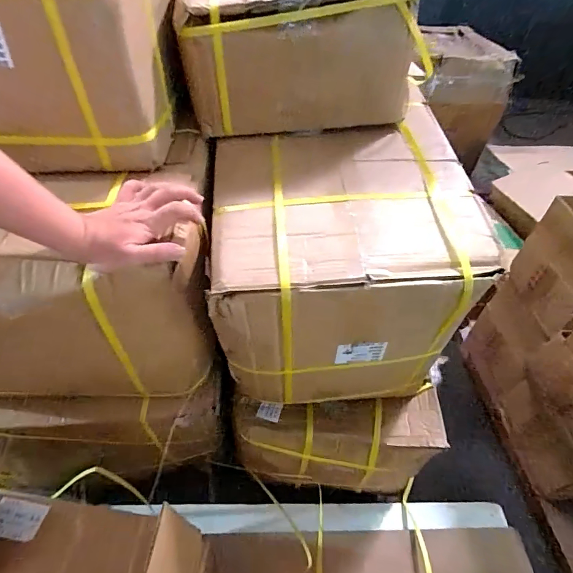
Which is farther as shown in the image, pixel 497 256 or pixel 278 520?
pixel 278 520

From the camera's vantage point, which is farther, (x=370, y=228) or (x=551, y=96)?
(x=551, y=96)

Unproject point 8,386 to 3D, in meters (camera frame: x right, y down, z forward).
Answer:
(-0.413, 0.148, 0.580)

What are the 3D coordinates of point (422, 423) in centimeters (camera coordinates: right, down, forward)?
(24.0, 24.1, 68.8)

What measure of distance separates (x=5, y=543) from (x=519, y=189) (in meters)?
1.929

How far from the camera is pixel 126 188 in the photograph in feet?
1.580

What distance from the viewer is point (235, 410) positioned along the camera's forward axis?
692mm

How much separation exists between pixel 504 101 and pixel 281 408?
1.558 meters

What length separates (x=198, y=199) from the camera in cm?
47.9

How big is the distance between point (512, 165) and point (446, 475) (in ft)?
4.106

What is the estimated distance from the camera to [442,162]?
1.942ft

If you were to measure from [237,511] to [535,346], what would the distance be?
83.9 cm

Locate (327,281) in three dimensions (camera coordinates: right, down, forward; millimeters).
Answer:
(49, -6, 458)

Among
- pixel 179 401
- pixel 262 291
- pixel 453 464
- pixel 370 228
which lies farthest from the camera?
pixel 453 464

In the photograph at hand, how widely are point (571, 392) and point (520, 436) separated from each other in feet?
0.553

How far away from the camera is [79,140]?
498 millimetres

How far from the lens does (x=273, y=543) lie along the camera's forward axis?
768 millimetres

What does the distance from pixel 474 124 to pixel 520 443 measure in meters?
1.239

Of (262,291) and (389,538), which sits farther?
(389,538)

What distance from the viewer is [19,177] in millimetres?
355

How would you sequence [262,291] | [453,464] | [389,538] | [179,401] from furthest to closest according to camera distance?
[453,464], [389,538], [179,401], [262,291]

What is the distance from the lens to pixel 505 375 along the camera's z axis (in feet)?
3.541

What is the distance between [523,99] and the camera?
2096mm
